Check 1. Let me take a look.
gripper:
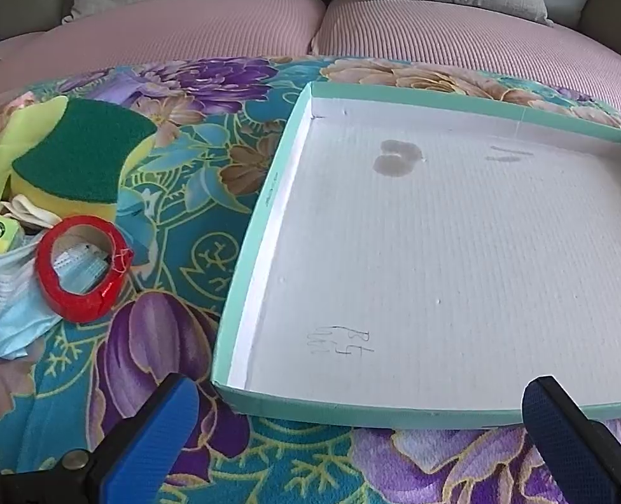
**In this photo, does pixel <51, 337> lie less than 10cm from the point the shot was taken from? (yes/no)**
No.

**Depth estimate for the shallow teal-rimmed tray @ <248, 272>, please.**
17cm.

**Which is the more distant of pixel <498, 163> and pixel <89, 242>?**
Pixel <498, 163>.

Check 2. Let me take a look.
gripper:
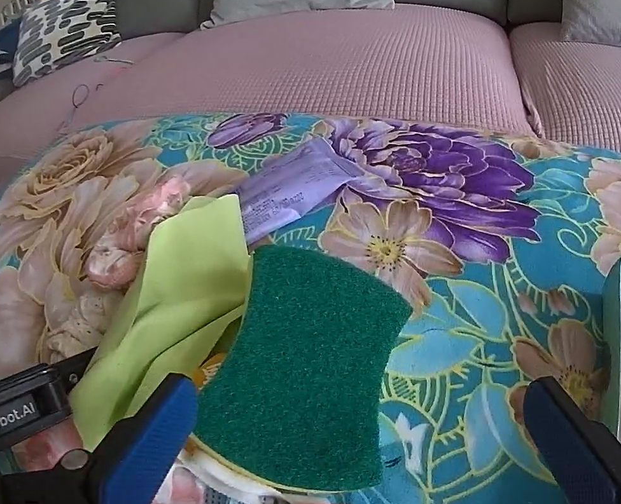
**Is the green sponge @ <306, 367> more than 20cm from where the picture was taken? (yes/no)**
No.

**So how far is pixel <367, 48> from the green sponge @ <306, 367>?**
46cm.

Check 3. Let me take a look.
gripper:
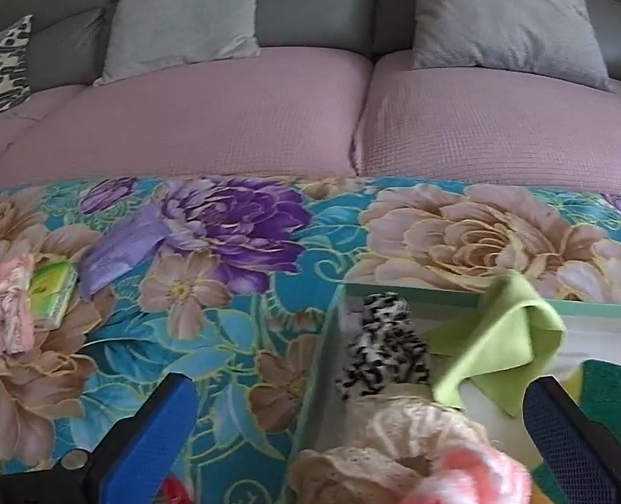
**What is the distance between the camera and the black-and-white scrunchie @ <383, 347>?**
20cm.

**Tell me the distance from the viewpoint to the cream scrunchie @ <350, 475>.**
14cm.

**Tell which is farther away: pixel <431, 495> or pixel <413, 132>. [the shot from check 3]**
Pixel <413, 132>.

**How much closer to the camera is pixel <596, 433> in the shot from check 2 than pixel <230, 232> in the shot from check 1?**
15cm.

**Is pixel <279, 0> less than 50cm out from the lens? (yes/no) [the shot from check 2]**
No.

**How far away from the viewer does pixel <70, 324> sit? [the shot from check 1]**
18cm.

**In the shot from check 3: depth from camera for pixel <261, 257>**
32cm.

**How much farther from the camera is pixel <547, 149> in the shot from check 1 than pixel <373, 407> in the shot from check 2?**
12cm.

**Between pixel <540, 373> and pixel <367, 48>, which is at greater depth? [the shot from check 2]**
Pixel <367, 48>.

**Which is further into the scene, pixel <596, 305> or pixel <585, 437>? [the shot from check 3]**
Pixel <596, 305>.

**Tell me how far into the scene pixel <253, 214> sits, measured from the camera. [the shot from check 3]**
36cm.

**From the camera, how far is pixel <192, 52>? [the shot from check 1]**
44cm.

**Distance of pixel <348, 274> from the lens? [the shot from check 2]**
17cm.

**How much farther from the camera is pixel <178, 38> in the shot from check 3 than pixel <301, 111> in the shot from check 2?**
34cm.

